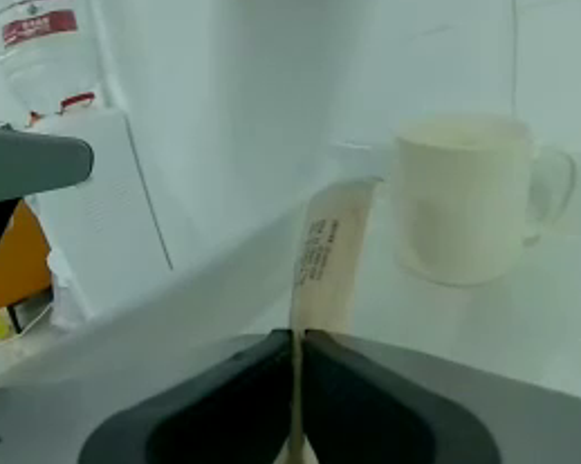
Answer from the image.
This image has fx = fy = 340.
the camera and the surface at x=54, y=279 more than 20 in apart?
Yes
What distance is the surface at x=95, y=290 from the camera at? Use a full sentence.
Relative to the camera, the surface at x=95, y=290 sits at a depth of 97.1 cm.
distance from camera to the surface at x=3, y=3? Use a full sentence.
Seen from the camera, the surface at x=3, y=3 lies at a depth of 57.6 cm.
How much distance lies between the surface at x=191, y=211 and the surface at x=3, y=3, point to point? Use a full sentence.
The actual distance between the surface at x=191, y=211 and the surface at x=3, y=3 is close to 73.7 cm.
